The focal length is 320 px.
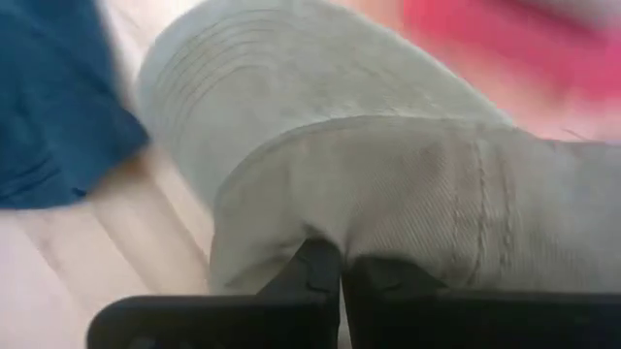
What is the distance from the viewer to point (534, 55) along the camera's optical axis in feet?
0.717

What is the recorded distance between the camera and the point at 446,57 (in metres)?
0.219

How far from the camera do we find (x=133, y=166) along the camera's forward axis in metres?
0.221

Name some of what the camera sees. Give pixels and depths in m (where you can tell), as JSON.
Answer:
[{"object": "tan hat", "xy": [389, 166]}, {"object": "fabric", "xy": [330, 237], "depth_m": 0.085}]

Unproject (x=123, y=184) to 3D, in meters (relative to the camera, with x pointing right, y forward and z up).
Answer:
(-0.130, 0.222, -0.005)

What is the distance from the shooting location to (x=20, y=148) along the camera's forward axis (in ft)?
0.658

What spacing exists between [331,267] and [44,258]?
0.821ft

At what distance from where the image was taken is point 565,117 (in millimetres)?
219

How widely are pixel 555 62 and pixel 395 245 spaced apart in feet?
0.743

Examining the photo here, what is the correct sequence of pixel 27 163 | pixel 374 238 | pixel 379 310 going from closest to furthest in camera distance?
pixel 379 310 → pixel 374 238 → pixel 27 163

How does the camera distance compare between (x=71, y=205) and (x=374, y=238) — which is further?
(x=71, y=205)

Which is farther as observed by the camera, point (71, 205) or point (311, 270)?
point (71, 205)

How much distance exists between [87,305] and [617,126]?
1.297ft

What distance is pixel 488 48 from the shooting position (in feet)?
0.719

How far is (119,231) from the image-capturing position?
0.730 feet

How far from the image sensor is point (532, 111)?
0.220 metres

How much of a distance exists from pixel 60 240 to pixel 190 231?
3.69 inches

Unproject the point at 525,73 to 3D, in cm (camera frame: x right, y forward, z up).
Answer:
(15.2, 21.9, 7.3)
